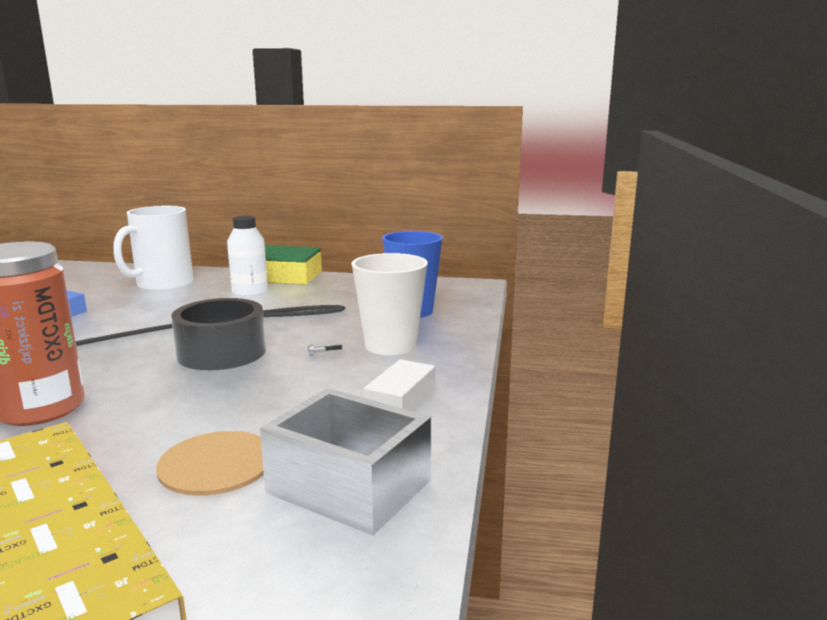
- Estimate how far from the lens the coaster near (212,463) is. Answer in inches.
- 20.4 inches
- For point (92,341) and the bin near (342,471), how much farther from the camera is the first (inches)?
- 12.8 inches
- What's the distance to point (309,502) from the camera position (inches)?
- 18.3 inches
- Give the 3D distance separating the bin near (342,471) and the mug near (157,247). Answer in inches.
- 24.5 inches
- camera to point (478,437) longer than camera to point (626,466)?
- no
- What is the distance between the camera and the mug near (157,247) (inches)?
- 37.1 inches
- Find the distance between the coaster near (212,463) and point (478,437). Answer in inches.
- 8.4 inches
